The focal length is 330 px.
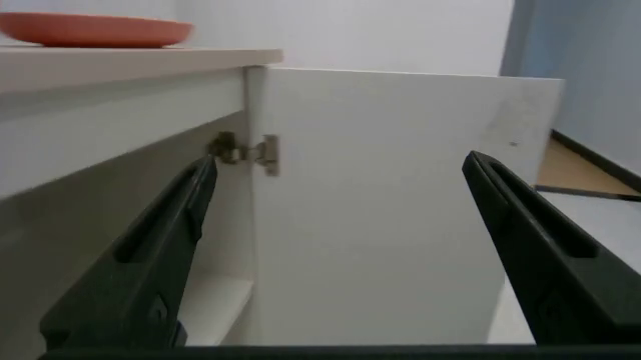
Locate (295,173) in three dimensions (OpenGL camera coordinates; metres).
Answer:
(-0.033, 0.017, -0.482)

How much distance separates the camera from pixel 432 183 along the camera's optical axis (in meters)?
0.470

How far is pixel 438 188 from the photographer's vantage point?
472 millimetres

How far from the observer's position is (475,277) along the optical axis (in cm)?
51.4

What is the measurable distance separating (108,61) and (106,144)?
58 mm

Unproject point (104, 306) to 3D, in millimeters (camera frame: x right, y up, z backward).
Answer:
(-47, -27, -72)

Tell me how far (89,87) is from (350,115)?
30.8 centimetres

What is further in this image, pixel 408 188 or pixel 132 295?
pixel 408 188

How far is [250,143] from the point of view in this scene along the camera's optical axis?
1.538 feet

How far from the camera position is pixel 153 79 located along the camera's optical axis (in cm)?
26.5

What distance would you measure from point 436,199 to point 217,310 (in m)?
0.372

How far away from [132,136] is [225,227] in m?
0.290

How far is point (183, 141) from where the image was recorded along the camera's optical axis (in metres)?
0.480

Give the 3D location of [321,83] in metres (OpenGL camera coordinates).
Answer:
(0.004, 0.136, -0.439)

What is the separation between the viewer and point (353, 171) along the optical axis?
0.475m

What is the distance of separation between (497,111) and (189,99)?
1.205 feet

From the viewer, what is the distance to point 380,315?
0.557 metres

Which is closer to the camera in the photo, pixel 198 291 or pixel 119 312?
pixel 119 312

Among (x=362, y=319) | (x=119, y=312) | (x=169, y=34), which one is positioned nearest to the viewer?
(x=119, y=312)

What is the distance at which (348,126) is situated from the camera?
0.456 m

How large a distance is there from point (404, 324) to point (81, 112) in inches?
21.33

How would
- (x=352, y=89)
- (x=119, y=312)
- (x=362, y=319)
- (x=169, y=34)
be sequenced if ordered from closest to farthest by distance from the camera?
(x=119, y=312)
(x=169, y=34)
(x=352, y=89)
(x=362, y=319)

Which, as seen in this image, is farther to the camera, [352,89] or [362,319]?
[362,319]
